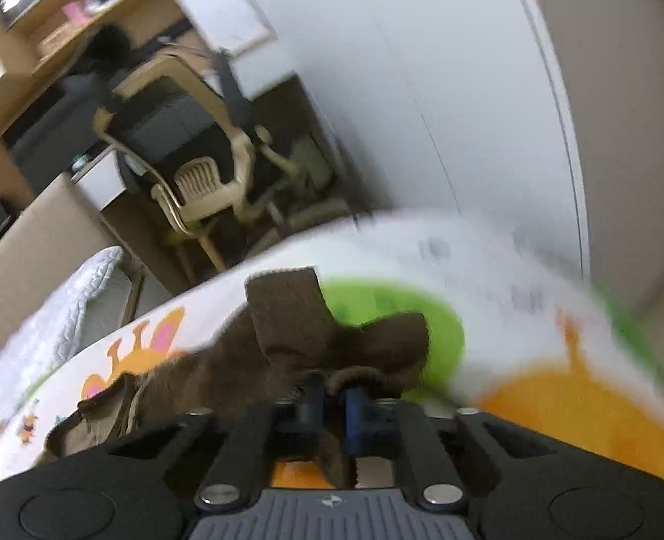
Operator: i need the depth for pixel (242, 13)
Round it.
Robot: It's roughly 1.15m from the lens.
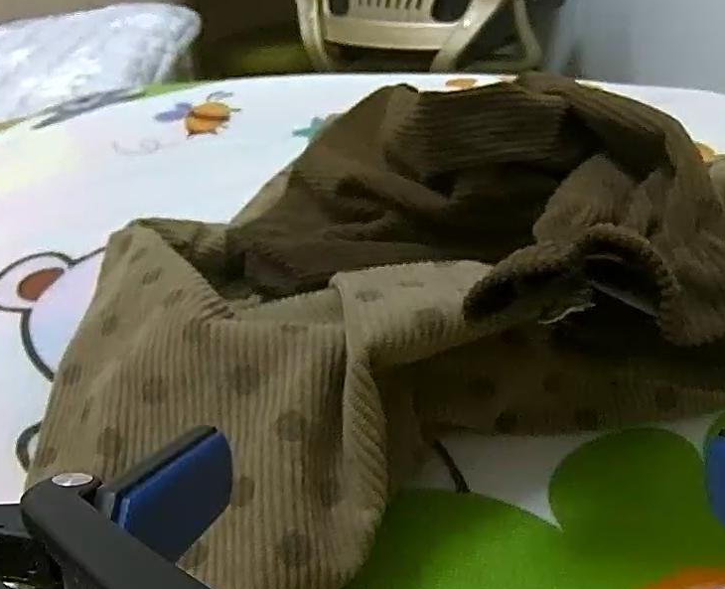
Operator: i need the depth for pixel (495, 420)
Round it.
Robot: It's roughly 0.26m from the lens.
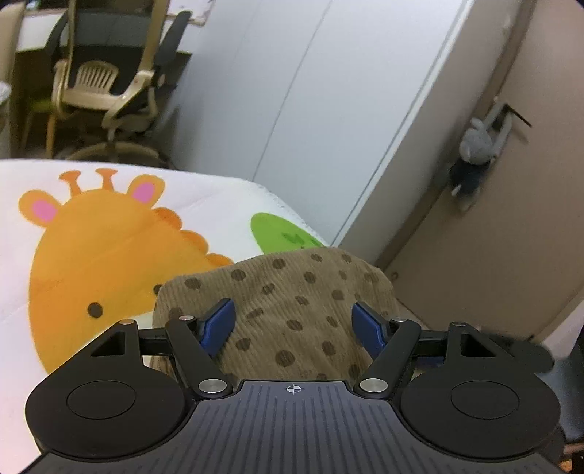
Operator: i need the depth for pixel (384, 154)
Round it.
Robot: It's roughly 0.58m from the lens.
